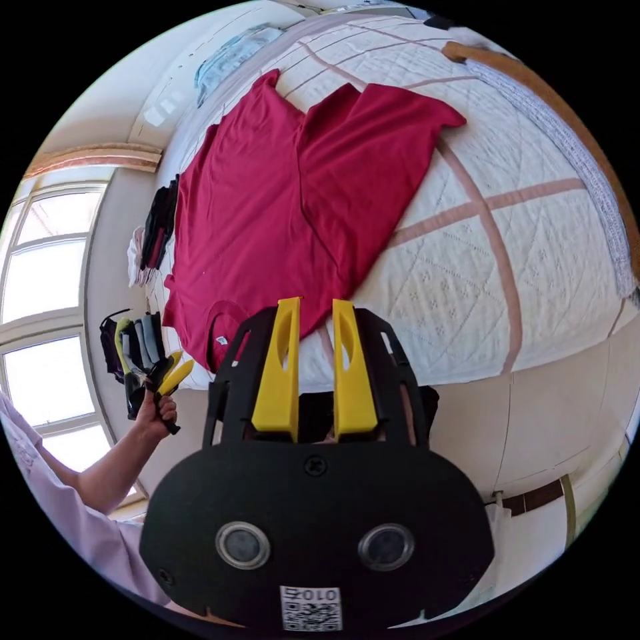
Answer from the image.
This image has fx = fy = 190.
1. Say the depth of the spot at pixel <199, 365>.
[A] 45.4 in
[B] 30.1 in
B
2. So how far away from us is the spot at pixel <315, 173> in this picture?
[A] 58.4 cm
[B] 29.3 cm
B
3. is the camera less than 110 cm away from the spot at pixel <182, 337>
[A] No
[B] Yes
B
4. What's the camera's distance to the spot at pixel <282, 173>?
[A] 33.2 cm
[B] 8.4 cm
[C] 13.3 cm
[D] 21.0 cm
A
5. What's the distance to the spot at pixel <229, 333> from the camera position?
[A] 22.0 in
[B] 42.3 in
A
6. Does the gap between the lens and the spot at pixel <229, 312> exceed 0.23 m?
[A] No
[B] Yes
B
